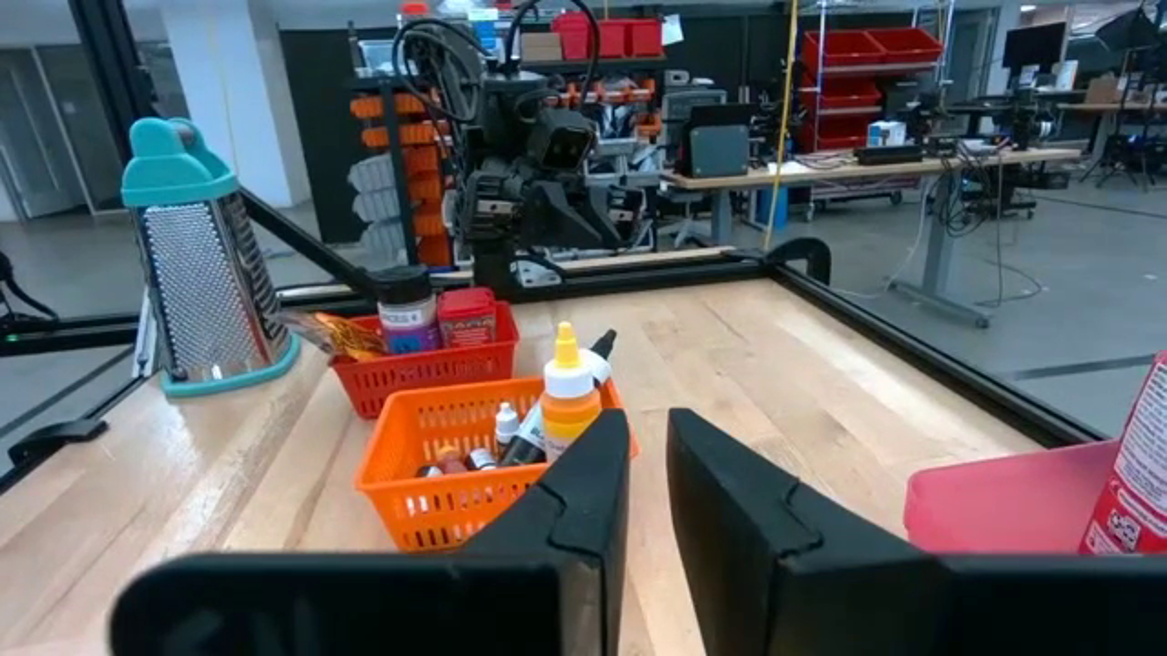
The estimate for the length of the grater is 25.8 cm.
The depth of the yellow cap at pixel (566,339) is 32.8 cm.
